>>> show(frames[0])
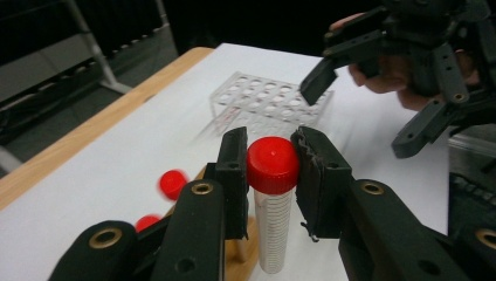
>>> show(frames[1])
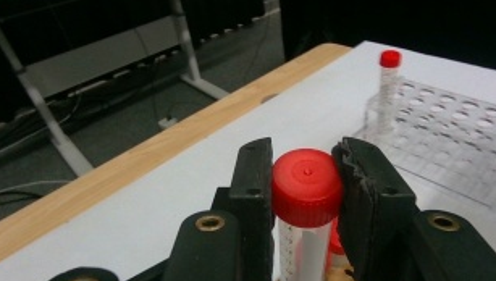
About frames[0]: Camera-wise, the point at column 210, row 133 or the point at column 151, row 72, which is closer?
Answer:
The point at column 210, row 133.
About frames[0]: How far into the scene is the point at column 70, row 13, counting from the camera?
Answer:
~1.408 meters.
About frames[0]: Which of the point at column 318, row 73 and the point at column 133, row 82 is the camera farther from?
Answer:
The point at column 133, row 82.
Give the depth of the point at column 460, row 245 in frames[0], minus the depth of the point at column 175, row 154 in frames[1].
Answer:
-0.455 meters.
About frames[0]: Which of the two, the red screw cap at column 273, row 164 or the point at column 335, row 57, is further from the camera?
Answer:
The point at column 335, row 57.
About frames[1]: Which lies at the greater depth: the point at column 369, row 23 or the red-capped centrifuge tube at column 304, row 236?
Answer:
The point at column 369, row 23.
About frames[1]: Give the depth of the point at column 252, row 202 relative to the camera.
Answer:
~0.074 meters.
